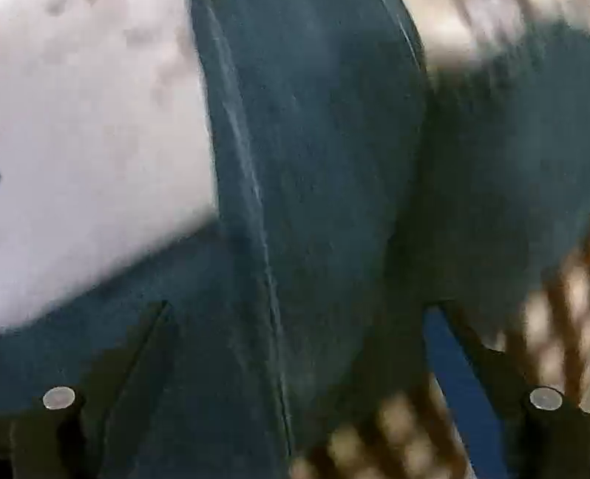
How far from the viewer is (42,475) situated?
57mm

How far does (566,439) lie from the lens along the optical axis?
0.214 feet

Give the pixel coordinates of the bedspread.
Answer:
[46,94]

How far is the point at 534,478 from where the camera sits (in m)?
0.059

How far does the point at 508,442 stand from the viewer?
7.0 centimetres

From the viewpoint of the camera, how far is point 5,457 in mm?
65

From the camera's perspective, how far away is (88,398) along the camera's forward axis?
0.266 ft

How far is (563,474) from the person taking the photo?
2.23 inches

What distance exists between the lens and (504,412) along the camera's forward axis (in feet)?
0.252

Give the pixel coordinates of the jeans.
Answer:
(319, 131)
